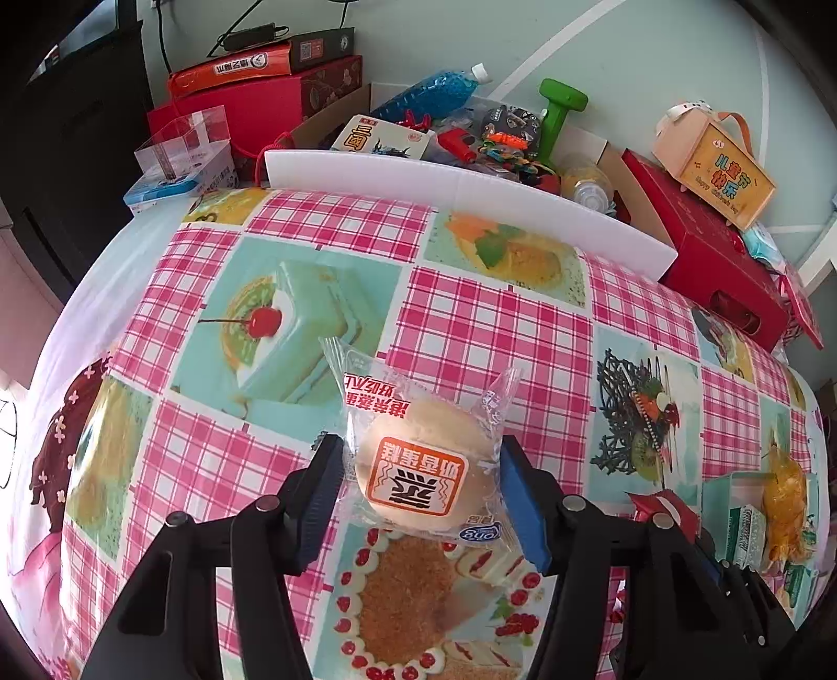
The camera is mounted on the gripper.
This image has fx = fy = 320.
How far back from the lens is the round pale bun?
The depth is 107 mm.
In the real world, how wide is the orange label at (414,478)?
31 mm
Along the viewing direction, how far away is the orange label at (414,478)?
Its depth is about 103 mm.
